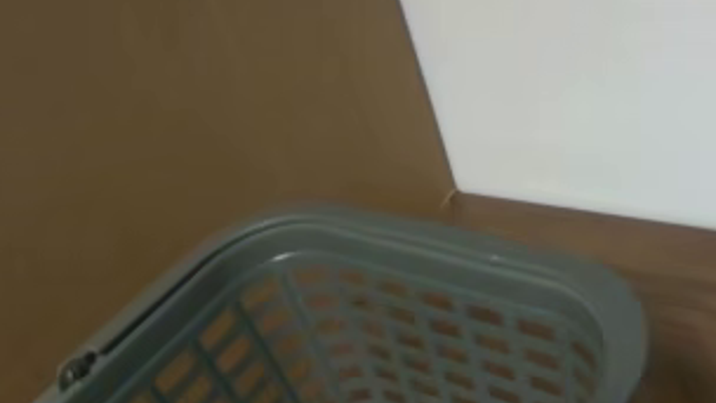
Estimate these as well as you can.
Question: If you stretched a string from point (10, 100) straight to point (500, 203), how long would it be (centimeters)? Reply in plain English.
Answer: Just about 54.2 cm.

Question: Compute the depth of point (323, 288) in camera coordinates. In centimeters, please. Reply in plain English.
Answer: Around 52.5 cm.

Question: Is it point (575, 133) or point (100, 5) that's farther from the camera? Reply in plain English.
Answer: Point (575, 133) is more distant.

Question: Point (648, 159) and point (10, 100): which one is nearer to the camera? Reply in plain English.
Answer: Should be point (10, 100).

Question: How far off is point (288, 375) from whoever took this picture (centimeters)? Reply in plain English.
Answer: 55.4 cm or so.

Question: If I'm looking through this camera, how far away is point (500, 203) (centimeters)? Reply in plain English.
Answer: Maybe 90.8 cm.

